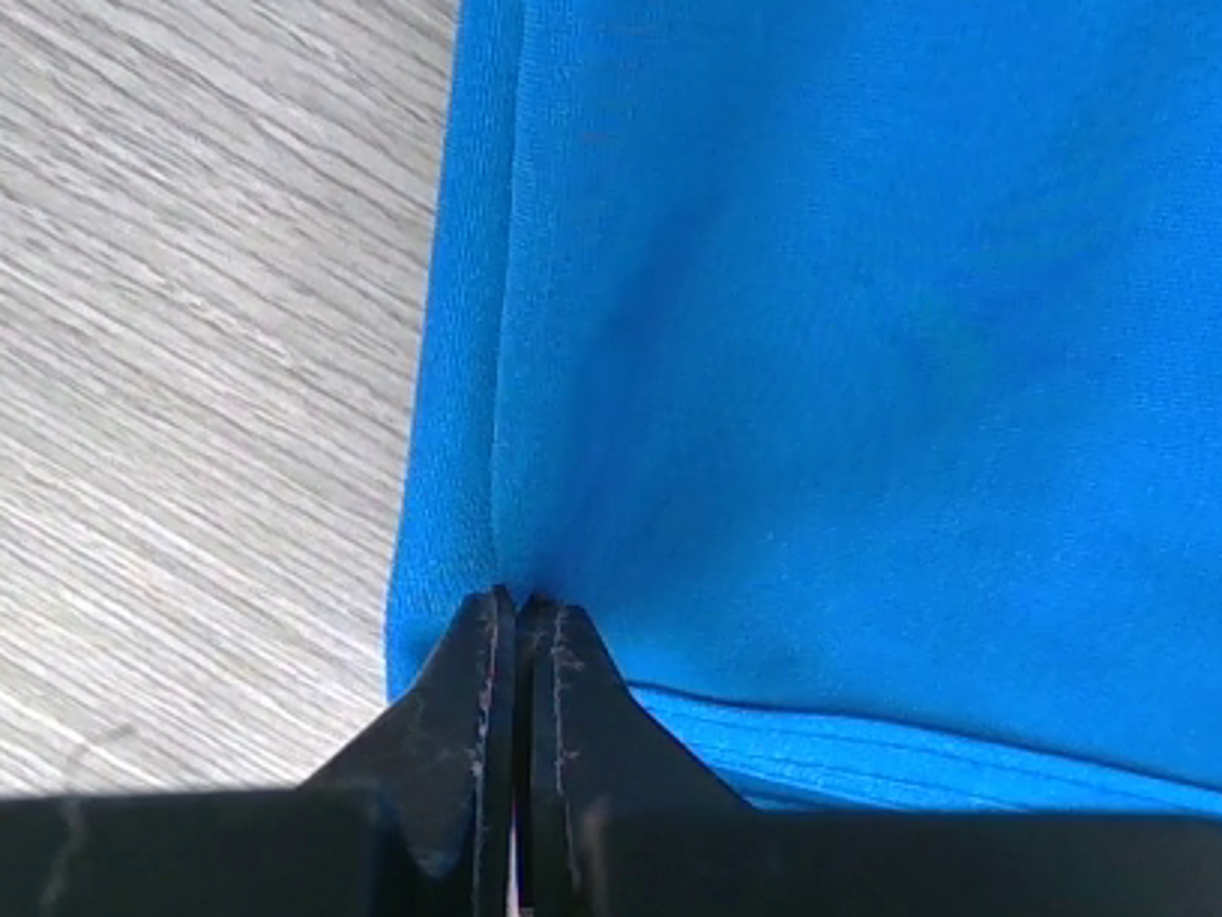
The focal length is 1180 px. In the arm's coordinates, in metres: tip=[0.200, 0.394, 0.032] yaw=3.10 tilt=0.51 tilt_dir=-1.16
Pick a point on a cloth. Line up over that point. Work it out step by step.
Cloth: at (971, 283)
Where the gripper would land: (547, 599)
Offset right in the picture ~ 0.049 m
Offset up in the picture ~ 0.045 m
Picture right, in the arm's axes = (cos(yaw), sin(yaw)) = (cos(3.10), sin(3.10)) = (-0.999, 0.042)
Picture up, in the arm's axes = (-sin(yaw), cos(yaw)) = (-0.042, -0.999)
Move = offset right * picture right + offset up * picture up = 0.049 * (-0.999, 0.042) + 0.045 * (-0.042, -0.999) = (-0.051, -0.043) m
Target = tip + move = (0.200, 0.394) + (-0.051, -0.043) = (0.149, 0.351) m
Length of the move = sqrt((-0.051)**2 + (-0.043)**2) = 0.067 m
Lined up already (within 0.02 m)? 0.067 >= 0.02, so no
